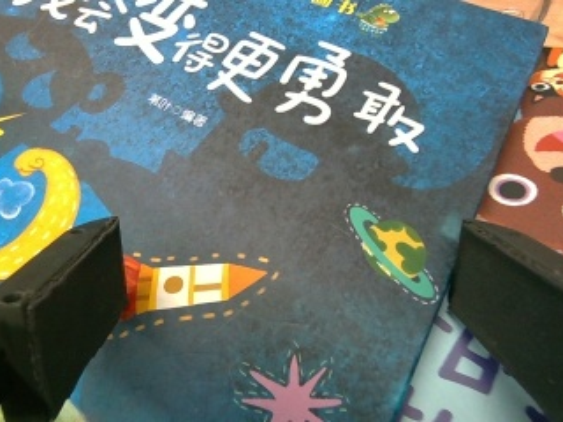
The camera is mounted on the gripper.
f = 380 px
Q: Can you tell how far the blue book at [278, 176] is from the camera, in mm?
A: about 102 mm
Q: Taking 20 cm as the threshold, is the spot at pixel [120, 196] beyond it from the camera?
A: no
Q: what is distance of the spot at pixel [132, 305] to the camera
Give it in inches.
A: about 3.5 in
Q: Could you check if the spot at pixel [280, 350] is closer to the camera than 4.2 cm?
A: no
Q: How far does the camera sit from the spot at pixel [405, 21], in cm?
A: about 12.9 cm
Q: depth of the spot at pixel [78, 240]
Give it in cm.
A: about 7.2 cm
